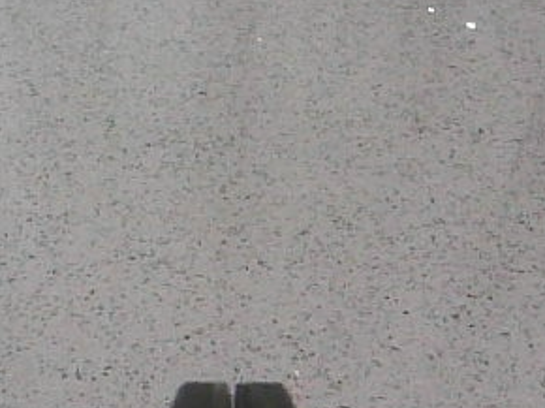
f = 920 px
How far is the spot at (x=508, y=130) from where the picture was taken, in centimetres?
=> 50.1 cm
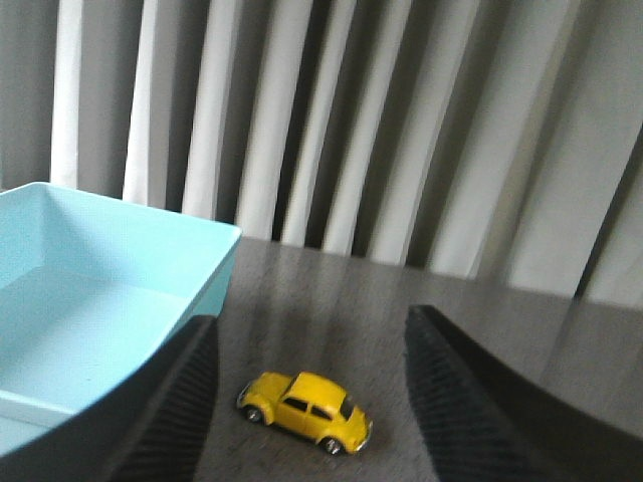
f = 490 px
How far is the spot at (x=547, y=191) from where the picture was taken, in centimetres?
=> 77.7 cm
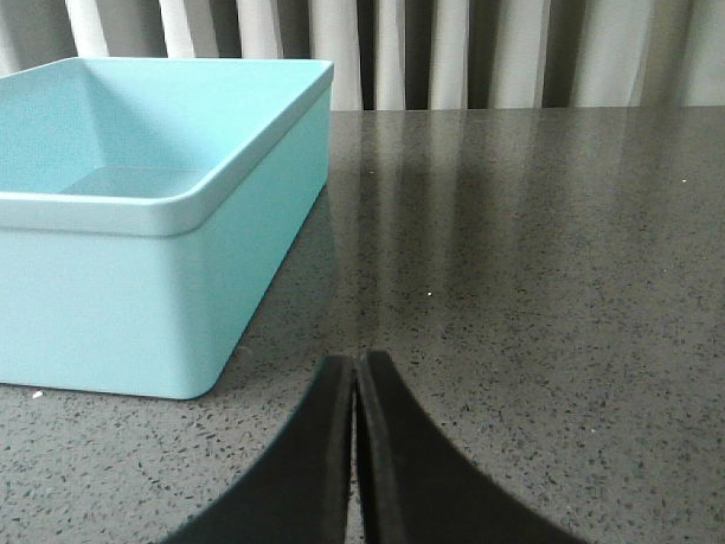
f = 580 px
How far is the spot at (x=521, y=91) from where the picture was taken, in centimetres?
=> 73.0 cm
